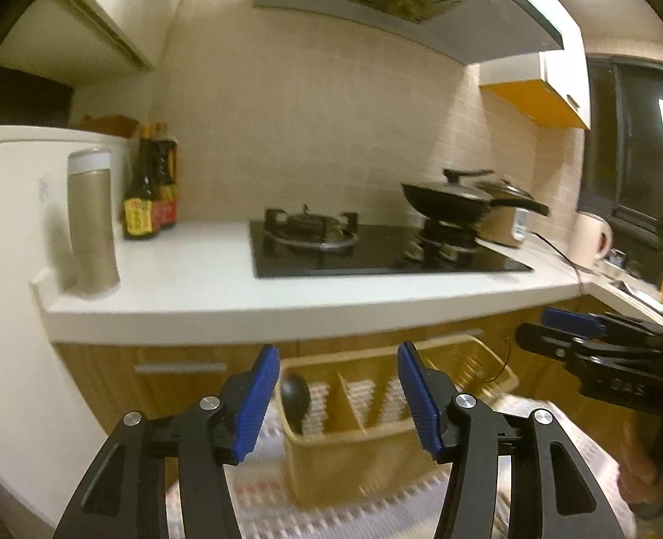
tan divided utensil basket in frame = yep
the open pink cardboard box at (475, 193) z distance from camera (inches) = open pink cardboard box not visible
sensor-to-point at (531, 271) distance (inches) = 24.8
